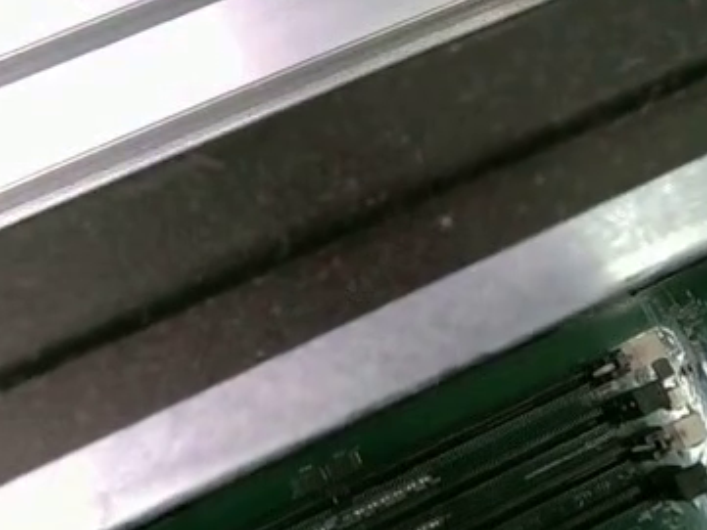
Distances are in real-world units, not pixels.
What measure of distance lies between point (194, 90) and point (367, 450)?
0.12m

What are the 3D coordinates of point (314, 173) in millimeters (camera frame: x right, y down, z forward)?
(-2, -5, 46)

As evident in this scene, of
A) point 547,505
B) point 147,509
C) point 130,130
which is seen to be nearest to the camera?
point 147,509

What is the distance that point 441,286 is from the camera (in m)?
0.04

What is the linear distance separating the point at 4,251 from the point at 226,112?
0.657 ft

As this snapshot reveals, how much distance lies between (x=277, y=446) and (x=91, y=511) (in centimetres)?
1.1

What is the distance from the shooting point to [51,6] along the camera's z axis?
0.25 m

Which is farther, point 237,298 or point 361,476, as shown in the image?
point 361,476

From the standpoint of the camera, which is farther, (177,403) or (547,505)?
(547,505)

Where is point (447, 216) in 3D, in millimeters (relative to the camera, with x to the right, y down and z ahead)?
(6, -3, 46)

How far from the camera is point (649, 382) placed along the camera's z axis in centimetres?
17.3

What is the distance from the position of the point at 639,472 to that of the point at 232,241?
0.529ft

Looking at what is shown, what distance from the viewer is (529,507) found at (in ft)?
0.59

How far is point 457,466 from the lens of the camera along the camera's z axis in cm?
18.4

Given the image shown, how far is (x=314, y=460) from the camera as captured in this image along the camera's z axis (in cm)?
18.7

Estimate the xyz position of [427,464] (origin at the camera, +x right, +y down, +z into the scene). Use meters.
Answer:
(0.018, 0.048, 0.185)

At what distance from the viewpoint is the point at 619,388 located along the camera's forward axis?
0.18 metres

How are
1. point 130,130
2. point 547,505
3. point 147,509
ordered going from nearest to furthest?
point 147,509 < point 547,505 < point 130,130

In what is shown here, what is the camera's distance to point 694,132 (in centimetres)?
4.7

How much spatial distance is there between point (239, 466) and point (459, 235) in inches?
0.72

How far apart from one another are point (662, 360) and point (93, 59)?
18.7cm

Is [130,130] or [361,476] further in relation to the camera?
[130,130]

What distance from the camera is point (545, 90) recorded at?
1.81 inches
